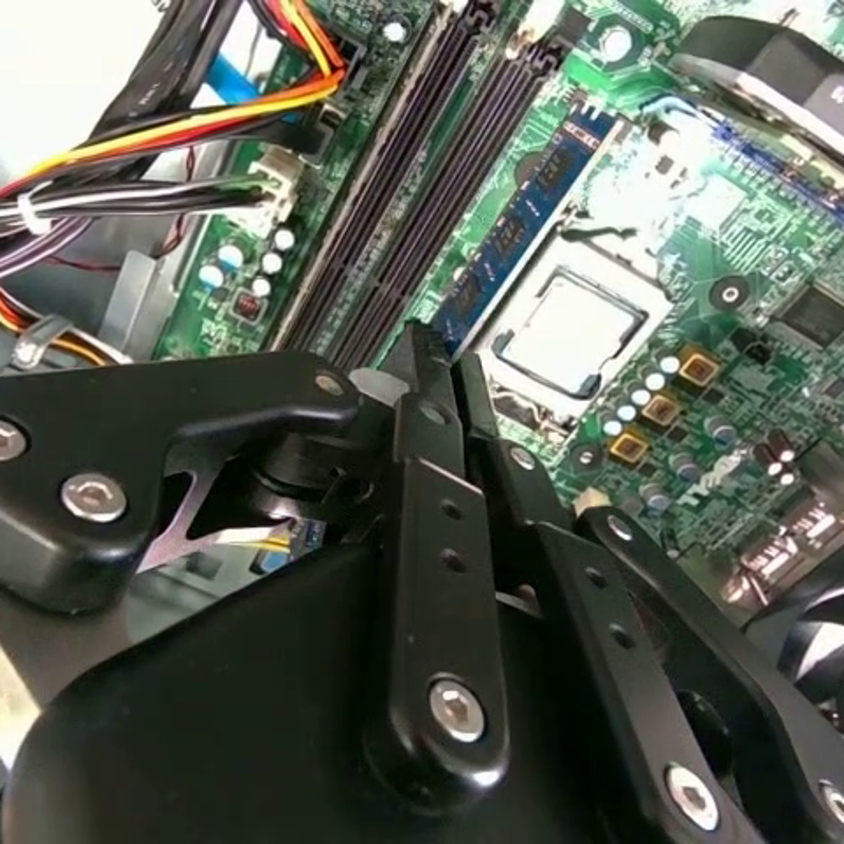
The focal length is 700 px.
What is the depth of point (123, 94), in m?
0.151
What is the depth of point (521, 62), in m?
0.184
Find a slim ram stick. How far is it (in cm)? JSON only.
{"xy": [519, 231], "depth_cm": 21.5}
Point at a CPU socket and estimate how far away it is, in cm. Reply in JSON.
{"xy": [575, 333], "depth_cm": 22.8}
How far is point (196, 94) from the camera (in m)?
0.161
